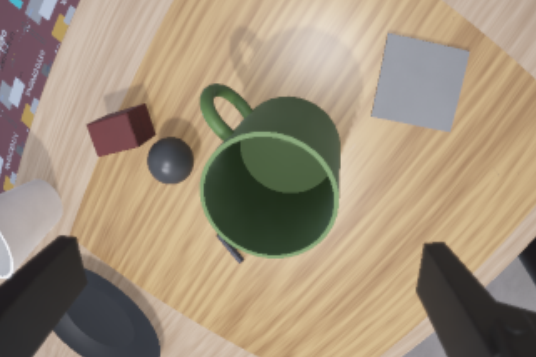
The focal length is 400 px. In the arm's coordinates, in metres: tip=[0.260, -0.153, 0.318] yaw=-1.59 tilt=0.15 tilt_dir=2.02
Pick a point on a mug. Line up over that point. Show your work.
Mug: at (271, 174)
Spot straight below the gripper: (315, 84)
Gap right in the image ≈ -0.037 m
Gap up in the image ≈ -0.082 m
Image right, in the arm's axes = (cos(yaw), sin(yaw)) = (cos(-1.59), sin(-1.59)) = (-0.019, -1.000)
Image up, in the arm's axes = (-sin(yaw), cos(yaw)) = (1.000, -0.019)
Move = gap right * image right + gap up * image up = -0.037 * (-0.019, -1.000) + (-0.082) * (1.000, -0.019) = (-0.081, 0.039) m
Target = tip + move = (0.260, -0.153) + (-0.081, 0.039) = (0.179, -0.114) m
Distance to move = sqrt((-0.081)^2 + 0.039^2) = 0.090 m
Lined up before moving (within 0.02 m)? 0.090 >= 0.02, so no
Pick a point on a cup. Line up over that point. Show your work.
Cup: at (14, 222)
Spot straight below the gripper: (315, 84)
Gap right in the image ≈ -0.285 m
Gap up in the image ≈ -0.123 m
Image right, in the arm's axes = (cos(yaw), sin(yaw)) = (cos(-1.59), sin(-1.59)) = (-0.019, -1.000)
Image up, in the arm's axes = (-sin(yaw), cos(yaw)) = (1.000, -0.019)
Move = gap right * image right + gap up * image up = -0.285 * (-0.019, -1.000) + (-0.123) * (1.000, -0.019) = (-0.118, 0.287) m
Target = tip + move = (0.260, -0.153) + (-0.118, 0.287) = (0.142, 0.134) m
Distance to move = sqrt((-0.118)^2 + 0.287^2) = 0.310 m
Lined up before moving (within 0.02 m)? 0.310 >= 0.02, so no
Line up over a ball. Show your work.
Ball: at (171, 160)
Spot straight below the gripper: (315, 84)
Gap right in the image ≈ -0.117 m
Gap up in the image ≈ -0.060 m
Image right, in the arm's axes = (cos(yaw), sin(yaw)) = (cos(-1.59), sin(-1.59)) = (-0.019, -1.000)
Image up, in the arm's axes = (-sin(yaw), cos(yaw)) = (1.000, -0.019)
Move = gap right * image right + gap up * image up = -0.117 * (-0.019, -1.000) + (-0.060) * (1.000, -0.019) = (-0.058, 0.118) m
Target = tip + move = (0.260, -0.153) + (-0.058, 0.118) = (0.202, -0.035) m
Distance to move = sqrt((-0.058)^2 + 0.118^2) = 0.131 m
Lined up before moving (within 0.02 m)? 0.131 >= 0.02, so no
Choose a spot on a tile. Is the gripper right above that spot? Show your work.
Tile: at (419, 82)
Spot straight below the gripper: (315, 84)
Gap right in the image ≈ 0.086 m
Gap up in the image ≈ 0.007 m
Image right, in the arm's axes = (cos(yaw), sin(yaw)) = (cos(-1.59), sin(-1.59)) = (-0.019, -1.000)
Image up, in the arm's axes = (-sin(yaw), cos(yaw)) = (1.000, -0.019)
Move = gap right * image right + gap up * image up = 0.086 * (-0.019, -1.000) + 0.007 * (1.000, -0.019) = (0.005, -0.086) m
Target = tip + move = (0.260, -0.153) + (0.005, -0.086) = (0.265, -0.239) m
Distance to move = sqrt(0.005^2 + (-0.086)^2) = 0.086 m
Lined up (within 0.02 m)? 0.086 >= 0.02, so no
